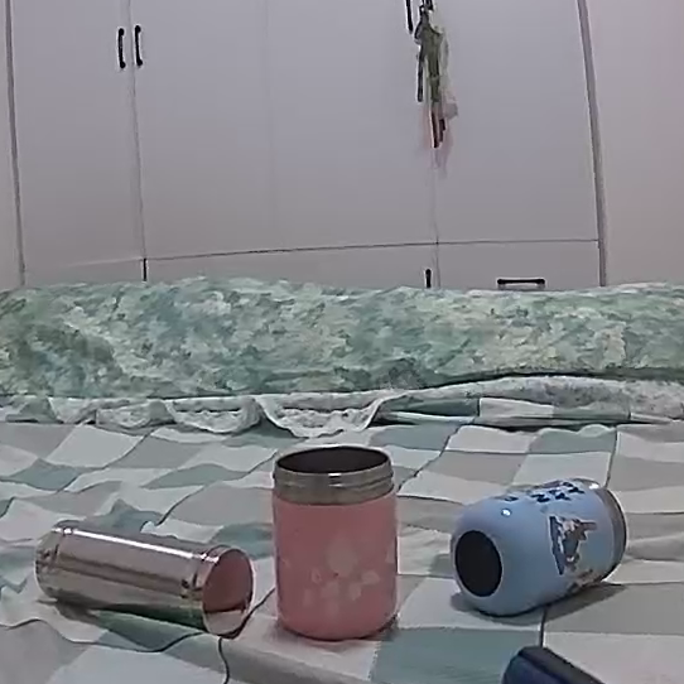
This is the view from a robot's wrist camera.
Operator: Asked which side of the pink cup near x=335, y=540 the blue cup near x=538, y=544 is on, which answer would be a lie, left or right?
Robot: left
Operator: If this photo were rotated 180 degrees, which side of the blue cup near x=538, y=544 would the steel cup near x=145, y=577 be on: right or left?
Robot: right
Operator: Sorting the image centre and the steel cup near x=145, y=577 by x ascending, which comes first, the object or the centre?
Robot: the object
